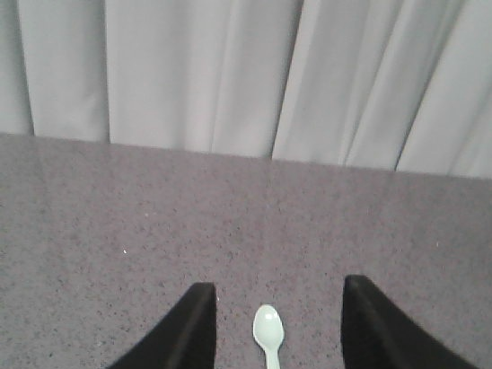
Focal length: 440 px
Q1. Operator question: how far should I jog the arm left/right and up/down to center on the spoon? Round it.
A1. Move 0 in to the left and 9 in down to align with the spoon.

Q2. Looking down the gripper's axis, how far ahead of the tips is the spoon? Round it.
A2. About 11 in, forward only.

